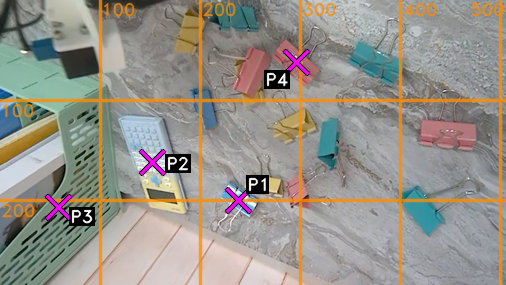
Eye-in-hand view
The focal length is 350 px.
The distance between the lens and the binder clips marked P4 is 0.40 m.
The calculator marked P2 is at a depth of 0.55 m.
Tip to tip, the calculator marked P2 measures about 0.16 m.
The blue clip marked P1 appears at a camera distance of 0.52 m.
